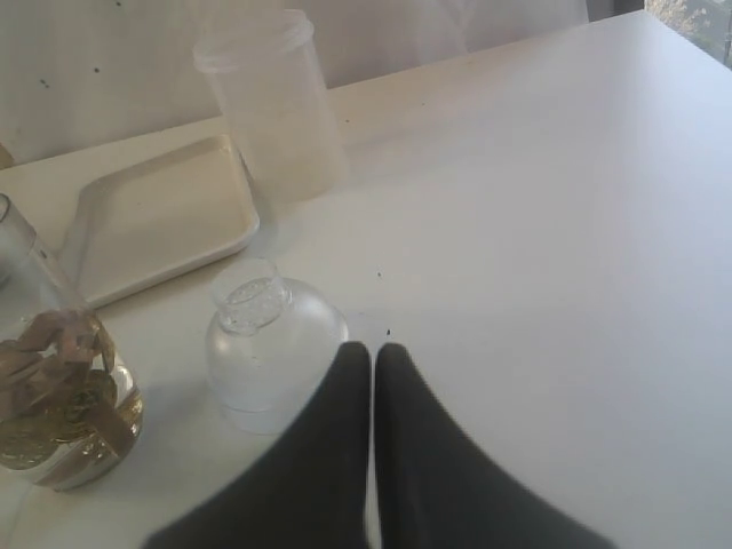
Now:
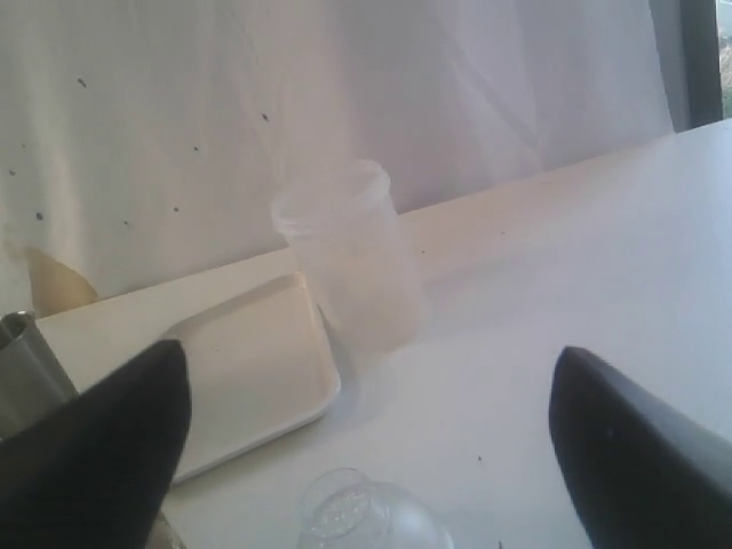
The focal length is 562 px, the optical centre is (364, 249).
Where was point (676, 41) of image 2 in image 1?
out of view
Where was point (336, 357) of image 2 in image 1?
[258, 206]
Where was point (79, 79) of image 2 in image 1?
out of view
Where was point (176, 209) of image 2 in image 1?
[97, 71]
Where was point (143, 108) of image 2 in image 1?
out of view
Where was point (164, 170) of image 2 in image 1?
[82, 25]
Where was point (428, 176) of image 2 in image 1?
[357, 51]
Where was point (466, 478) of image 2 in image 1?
[366, 289]
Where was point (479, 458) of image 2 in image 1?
[380, 275]
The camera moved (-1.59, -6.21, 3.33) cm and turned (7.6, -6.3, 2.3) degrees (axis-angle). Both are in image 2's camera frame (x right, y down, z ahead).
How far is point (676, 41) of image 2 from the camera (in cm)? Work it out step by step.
Match in image 1: out of view, so can't triangulate
Estimated depth ≈ 62.7 cm
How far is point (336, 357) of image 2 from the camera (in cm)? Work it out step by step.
Match in image 1: (258, 206)
Lens distortion: small
Corrected for the turn = (258, 206) rotated by (-7.6, 6.3, -2.3) degrees = (321, 284)
Parallax in y = 284 − 357 = -73 px
Pixels from centre = 284 − 249 = 35 px
Depth = (focal length × move down − pixels from centre × move ahead) / parallax = (562 × (-6.21) − 35 × 3.33) / (-73) = (-3490.02 − 116.55) / (-73) = -3606.57 / (-73) = 49.4 cm
